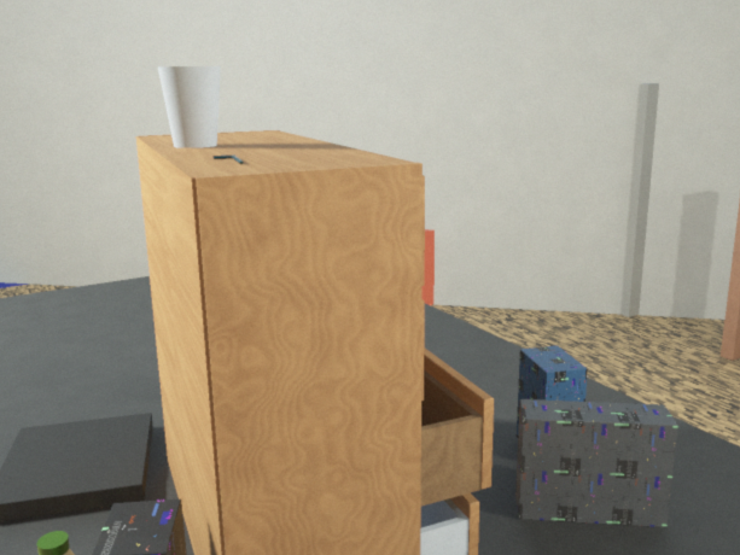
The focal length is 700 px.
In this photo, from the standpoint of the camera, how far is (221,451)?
0.63 meters

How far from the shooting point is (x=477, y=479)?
78.2 cm

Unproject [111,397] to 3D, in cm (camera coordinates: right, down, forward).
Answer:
(-48.8, 22.7, 133.9)

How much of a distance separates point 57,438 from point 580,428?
0.81 metres

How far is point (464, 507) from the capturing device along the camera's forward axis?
2.620ft

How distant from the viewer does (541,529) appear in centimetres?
93.4

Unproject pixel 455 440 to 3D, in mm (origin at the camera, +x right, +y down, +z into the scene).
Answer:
(92, 175, 756)

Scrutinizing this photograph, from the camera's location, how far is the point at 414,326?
0.68 m

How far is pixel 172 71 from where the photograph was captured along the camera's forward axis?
0.78 m

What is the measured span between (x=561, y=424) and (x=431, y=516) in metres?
0.21

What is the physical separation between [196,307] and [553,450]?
0.53m

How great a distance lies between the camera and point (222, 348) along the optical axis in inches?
23.86

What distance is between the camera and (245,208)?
1.913ft

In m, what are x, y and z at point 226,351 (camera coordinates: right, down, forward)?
(-0.124, 0.064, 0.608)

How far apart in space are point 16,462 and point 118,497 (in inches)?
7.50

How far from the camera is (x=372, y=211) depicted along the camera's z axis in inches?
24.77
